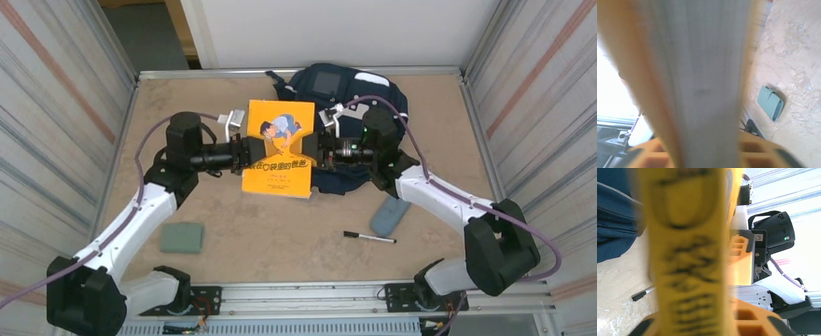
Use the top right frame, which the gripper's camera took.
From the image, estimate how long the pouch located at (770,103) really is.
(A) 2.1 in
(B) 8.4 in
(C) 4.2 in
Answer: C
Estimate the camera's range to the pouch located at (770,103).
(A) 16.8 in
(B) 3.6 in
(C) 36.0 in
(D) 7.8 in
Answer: A
